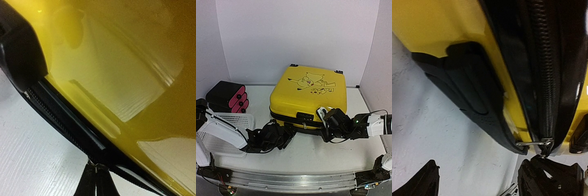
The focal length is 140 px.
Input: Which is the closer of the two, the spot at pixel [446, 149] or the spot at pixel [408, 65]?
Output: spot at pixel [408, 65]
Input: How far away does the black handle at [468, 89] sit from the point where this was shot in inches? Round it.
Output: 3
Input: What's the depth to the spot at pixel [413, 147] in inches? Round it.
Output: 5
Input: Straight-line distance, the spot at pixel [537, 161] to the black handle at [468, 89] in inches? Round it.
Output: 7
